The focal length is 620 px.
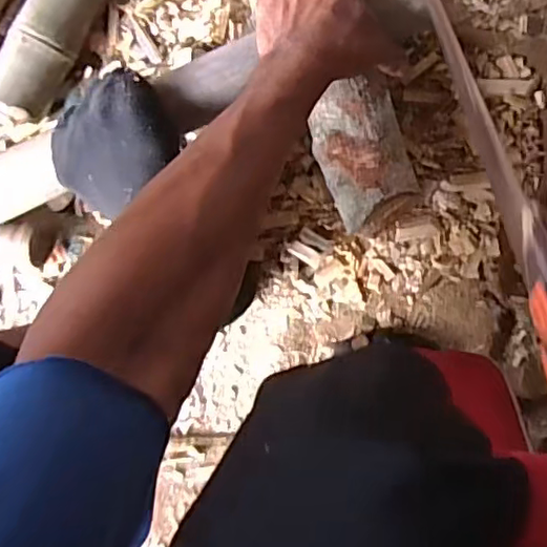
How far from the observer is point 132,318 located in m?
0.306

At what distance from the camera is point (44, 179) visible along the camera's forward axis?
56.7 cm

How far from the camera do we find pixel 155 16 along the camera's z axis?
1.926ft

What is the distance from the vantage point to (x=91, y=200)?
1.706 feet

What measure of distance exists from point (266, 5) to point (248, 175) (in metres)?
0.182

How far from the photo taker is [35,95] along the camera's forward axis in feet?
1.863

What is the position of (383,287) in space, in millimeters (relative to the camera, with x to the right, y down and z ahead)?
(104, 8, 585)

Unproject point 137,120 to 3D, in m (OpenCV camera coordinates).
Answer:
(-0.105, -0.122, 0.479)

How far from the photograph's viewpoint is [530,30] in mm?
536

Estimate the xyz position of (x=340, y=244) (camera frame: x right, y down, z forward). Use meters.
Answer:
(0.065, -0.032, 0.585)

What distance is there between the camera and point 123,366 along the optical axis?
30.1 cm

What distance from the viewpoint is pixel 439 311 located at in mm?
577

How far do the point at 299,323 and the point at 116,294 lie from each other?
0.315 m

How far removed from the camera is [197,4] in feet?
1.918

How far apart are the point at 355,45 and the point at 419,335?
0.278 m

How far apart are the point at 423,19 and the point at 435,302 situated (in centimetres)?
25.6
